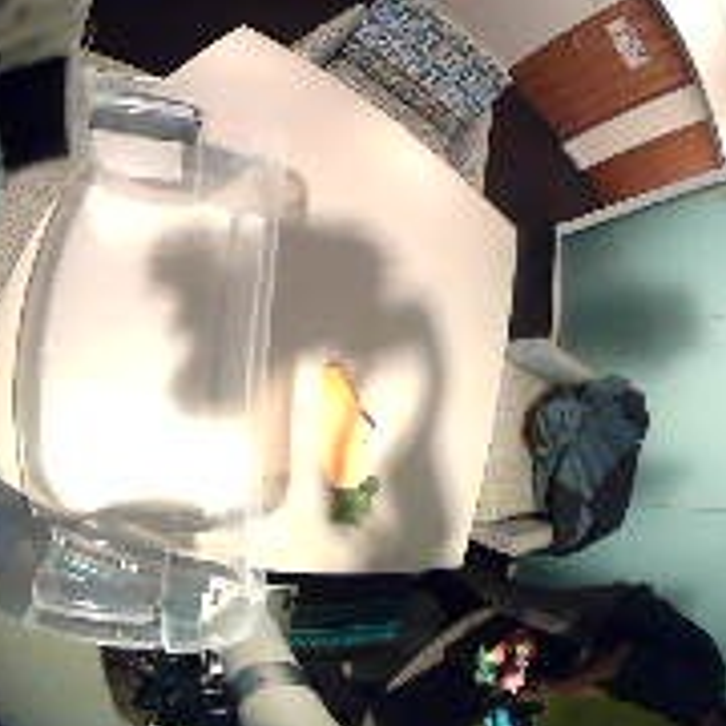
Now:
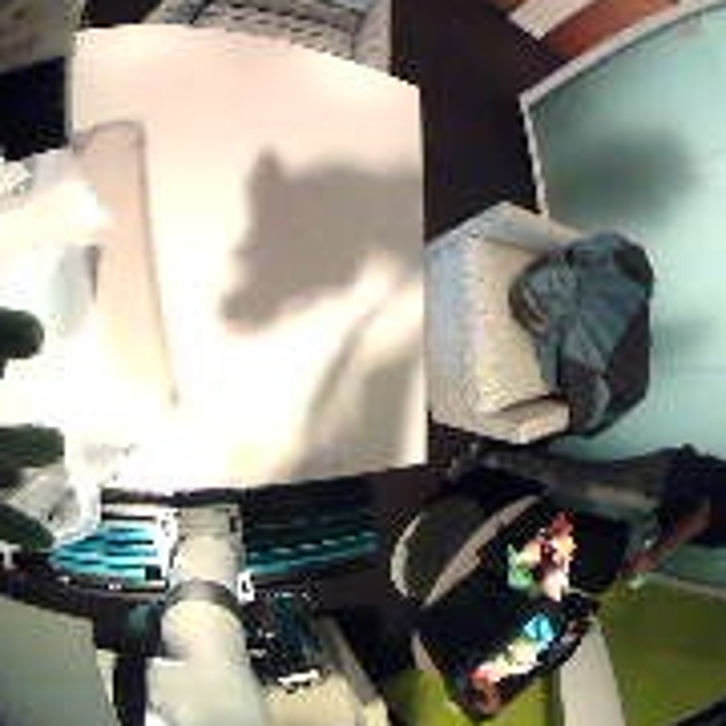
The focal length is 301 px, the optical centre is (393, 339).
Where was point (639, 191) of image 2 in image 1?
[647, 339]
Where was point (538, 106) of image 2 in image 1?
[570, 240]
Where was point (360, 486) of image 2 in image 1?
[392, 579]
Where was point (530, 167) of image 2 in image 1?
[550, 296]
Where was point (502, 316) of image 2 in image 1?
[515, 436]
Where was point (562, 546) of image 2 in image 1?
[523, 652]
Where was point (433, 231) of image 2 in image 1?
hidden
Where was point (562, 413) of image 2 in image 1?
[547, 532]
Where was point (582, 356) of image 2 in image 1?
[573, 483]
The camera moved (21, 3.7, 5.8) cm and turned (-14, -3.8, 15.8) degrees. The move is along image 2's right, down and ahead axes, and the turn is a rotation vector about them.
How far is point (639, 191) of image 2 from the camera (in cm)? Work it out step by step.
Same point in image 1: (647, 339)
Lens distortion: too large to triangulate
Estimated depth: about 147.1 cm
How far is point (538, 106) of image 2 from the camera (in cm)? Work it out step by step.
Same point in image 1: (570, 240)
Lens distortion: too large to triangulate
Estimated depth: about 208.2 cm
